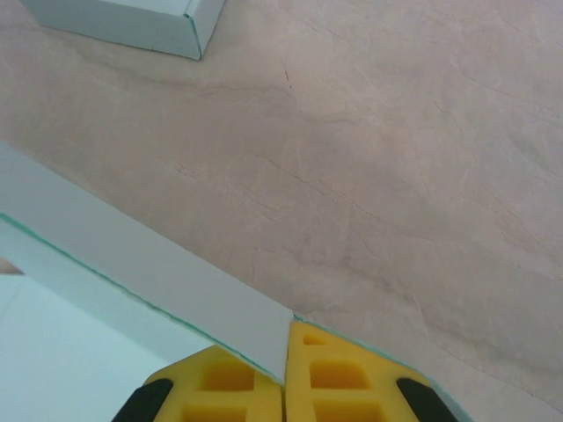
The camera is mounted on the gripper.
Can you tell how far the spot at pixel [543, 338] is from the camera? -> 22.3cm
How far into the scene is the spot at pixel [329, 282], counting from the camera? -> 23.4cm
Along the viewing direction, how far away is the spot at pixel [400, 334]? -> 22.4cm
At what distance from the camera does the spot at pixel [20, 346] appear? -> 22.3cm
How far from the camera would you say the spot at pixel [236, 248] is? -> 24.1cm
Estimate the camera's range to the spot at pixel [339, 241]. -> 24.2cm
